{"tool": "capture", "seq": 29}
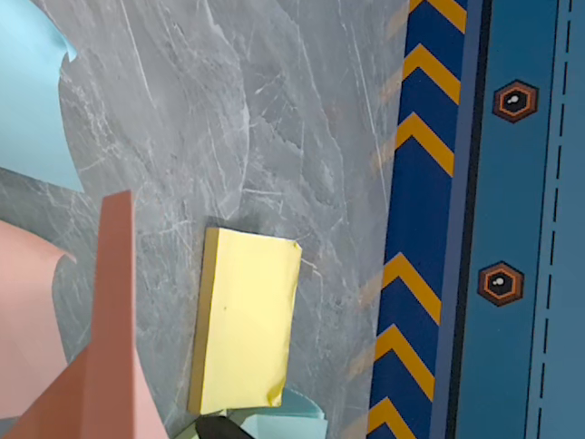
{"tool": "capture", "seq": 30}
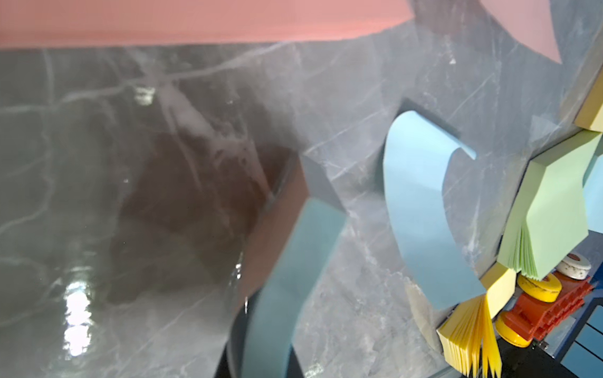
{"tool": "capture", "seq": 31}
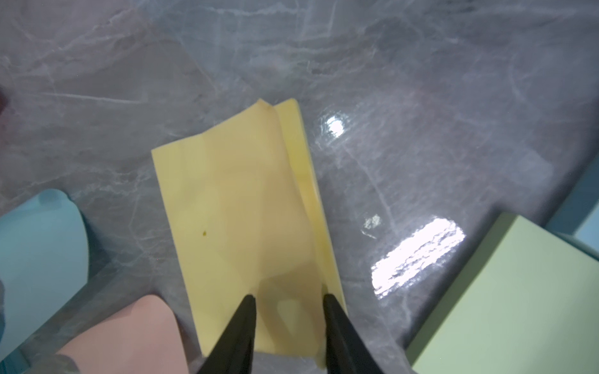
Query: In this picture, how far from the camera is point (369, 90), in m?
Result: 0.102
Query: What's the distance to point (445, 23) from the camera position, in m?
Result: 0.097
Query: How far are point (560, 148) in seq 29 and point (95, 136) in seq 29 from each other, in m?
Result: 0.641
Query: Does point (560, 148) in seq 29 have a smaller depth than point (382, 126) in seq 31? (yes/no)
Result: No.
